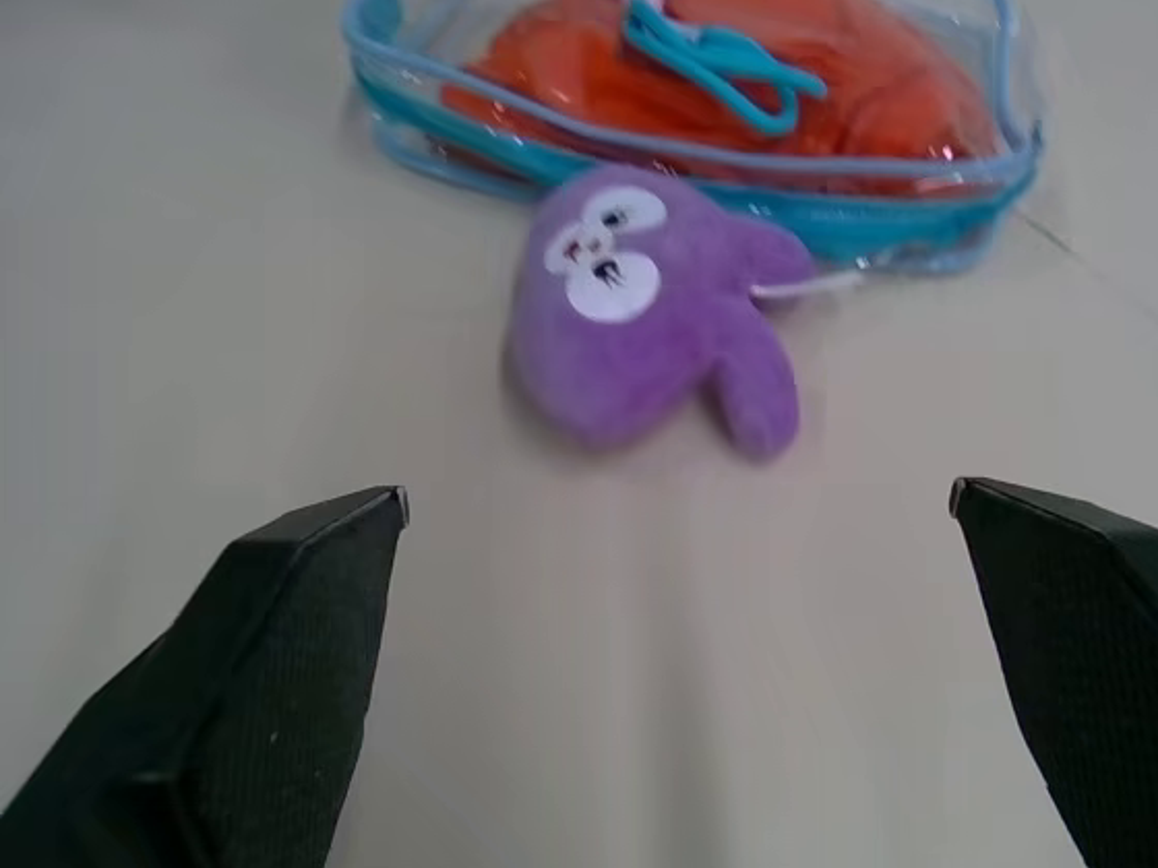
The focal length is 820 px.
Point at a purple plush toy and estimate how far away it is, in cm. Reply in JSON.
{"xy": [635, 315], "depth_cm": 21.0}
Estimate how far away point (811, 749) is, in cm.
19.1
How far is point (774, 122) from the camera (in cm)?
26.8
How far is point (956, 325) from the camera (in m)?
0.28
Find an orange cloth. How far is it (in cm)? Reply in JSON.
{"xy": [902, 100], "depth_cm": 29.6}
